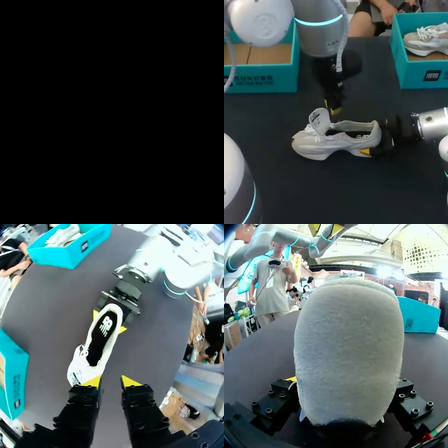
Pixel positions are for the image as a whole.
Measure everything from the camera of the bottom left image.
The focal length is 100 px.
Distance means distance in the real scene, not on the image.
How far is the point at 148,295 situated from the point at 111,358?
30.3 cm

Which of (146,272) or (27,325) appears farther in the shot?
(27,325)

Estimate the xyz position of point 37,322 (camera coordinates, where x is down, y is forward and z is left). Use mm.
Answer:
(-57, 312, 299)

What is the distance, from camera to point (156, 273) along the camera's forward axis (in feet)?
0.74

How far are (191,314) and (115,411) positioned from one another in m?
0.62

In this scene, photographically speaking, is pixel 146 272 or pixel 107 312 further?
pixel 107 312

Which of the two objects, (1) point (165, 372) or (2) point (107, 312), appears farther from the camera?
(1) point (165, 372)

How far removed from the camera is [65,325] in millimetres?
328

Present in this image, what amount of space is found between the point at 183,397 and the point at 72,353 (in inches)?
33.64

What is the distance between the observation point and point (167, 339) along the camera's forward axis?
377 mm

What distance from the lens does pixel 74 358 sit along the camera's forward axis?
305mm

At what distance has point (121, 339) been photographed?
0.35 meters

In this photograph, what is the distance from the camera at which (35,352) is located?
0.996 ft

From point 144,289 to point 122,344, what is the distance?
0.26 meters

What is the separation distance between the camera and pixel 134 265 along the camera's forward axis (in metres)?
0.22

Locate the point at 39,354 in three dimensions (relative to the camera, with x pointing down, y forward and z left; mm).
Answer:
(72, 307, 282)

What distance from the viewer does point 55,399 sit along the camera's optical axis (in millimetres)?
300
